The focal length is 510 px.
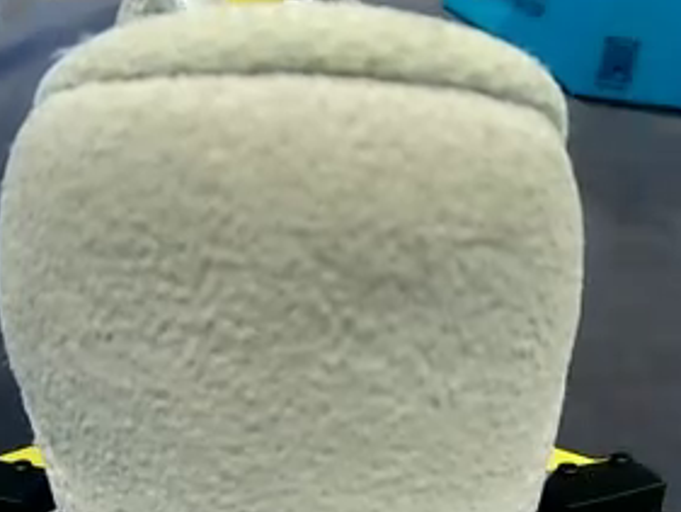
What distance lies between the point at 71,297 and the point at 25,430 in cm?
12.1

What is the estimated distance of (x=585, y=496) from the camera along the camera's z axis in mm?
67

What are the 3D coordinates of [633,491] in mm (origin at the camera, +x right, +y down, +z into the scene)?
(47, 37, 65)

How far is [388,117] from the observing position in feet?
0.143

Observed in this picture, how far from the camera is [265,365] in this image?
4.5cm

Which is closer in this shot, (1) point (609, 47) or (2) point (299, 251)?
(2) point (299, 251)

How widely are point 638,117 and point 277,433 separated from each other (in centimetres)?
44.7

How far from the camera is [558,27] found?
0.403 metres

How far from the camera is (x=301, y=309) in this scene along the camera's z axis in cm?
4.5

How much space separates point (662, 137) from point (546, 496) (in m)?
0.391

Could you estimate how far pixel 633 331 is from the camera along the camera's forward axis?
0.183 metres

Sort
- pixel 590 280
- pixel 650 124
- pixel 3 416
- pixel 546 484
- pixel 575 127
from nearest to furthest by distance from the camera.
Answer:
pixel 546 484
pixel 3 416
pixel 590 280
pixel 575 127
pixel 650 124

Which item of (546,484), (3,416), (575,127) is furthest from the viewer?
(575,127)

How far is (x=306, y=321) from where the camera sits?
4.5cm

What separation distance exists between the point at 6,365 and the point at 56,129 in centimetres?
14.7

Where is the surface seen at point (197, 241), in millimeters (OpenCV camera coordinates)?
(-12, -1, 43)

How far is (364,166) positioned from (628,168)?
0.322 m

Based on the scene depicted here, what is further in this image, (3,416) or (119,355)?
(3,416)

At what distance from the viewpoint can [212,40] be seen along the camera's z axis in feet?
0.142

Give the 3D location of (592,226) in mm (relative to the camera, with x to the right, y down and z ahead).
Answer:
(130, -14, 240)

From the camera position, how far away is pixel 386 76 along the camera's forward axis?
0.045m

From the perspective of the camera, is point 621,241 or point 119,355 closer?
point 119,355

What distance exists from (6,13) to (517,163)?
2.232m
